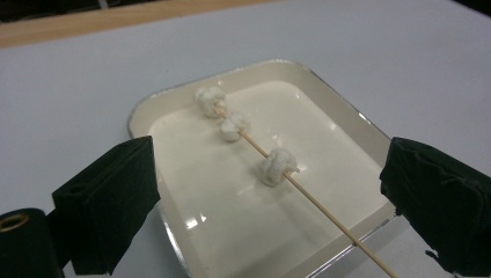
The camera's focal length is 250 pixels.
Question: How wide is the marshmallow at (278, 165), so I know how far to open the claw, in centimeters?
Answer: 2.5 cm

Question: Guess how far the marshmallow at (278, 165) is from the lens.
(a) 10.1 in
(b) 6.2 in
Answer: (b)

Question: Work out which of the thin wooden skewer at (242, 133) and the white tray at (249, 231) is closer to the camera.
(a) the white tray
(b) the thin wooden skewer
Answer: (a)

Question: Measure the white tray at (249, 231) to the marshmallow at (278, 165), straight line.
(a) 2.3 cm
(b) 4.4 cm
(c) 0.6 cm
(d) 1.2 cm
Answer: (b)

